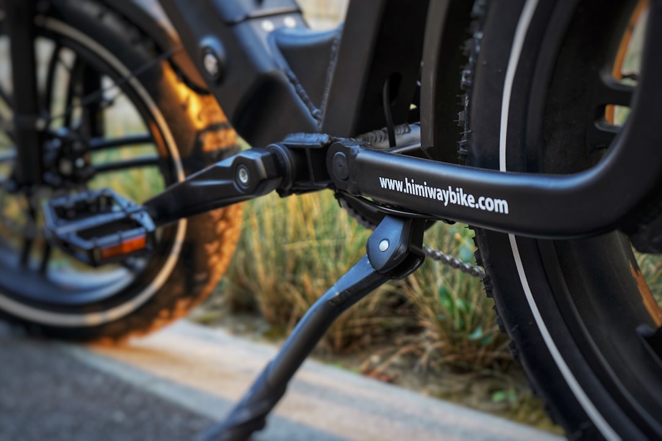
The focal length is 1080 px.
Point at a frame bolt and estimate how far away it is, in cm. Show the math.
Position in the image: (213, 59)
Opposite edges: (209, 38), (217, 82)
Size in pixels = sqrt((217 - 209)^2 + (82 - 38)^2) = 45 px
Physical size ≈ 4.6 cm
Depth = focal length * physical size / size in pixels = 1080 * 4.6 / 45 = 110.4 cm
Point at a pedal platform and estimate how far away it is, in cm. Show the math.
Position in the image: (99, 226)
Opposite edges: (45, 217), (155, 237)
Size in pixels = sqrt((155 - 45)^2 + (237 - 217)^2) = 112 px
Physical size ≈ 12.9 cm
Depth = focal length * physical size / size in pixels = 1080 * 12.9 / 112 = 124.4 cm
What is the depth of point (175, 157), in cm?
128.4
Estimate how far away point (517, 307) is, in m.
0.925
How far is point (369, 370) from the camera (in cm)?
139.3
